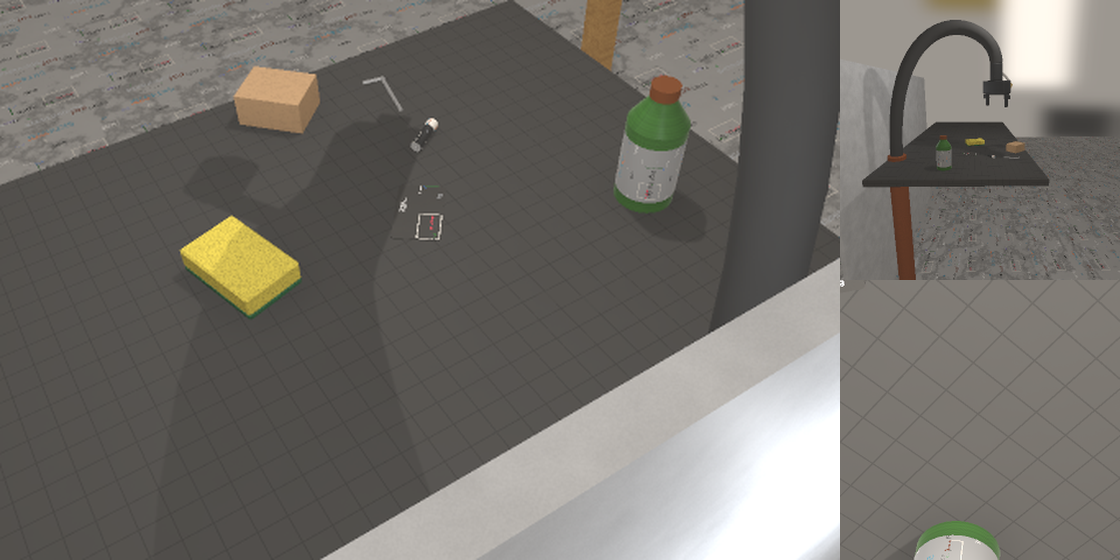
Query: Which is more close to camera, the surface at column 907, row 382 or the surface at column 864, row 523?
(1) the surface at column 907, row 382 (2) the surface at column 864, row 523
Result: (1)
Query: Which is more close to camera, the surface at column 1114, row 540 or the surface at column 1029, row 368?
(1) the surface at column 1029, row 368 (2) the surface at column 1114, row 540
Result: (1)
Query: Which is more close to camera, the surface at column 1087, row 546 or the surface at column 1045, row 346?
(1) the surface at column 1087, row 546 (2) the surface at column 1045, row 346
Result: (2)
